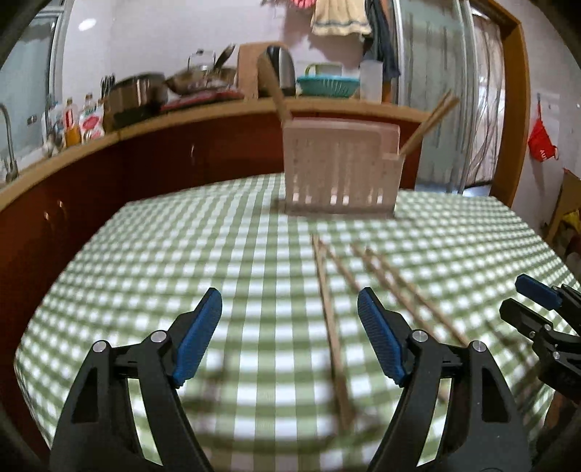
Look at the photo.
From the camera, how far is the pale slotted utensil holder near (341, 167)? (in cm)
30.1 cm
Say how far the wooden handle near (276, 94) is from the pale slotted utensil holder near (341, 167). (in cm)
13.5 cm
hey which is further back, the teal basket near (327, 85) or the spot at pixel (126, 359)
The teal basket near (327, 85)
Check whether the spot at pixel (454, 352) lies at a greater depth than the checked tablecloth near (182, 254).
Nope
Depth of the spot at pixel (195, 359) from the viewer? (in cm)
7.6 cm
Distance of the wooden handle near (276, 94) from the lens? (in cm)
24.4 cm
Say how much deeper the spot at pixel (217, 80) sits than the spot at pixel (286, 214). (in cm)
35.1 cm
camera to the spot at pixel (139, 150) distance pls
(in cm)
64.3 cm
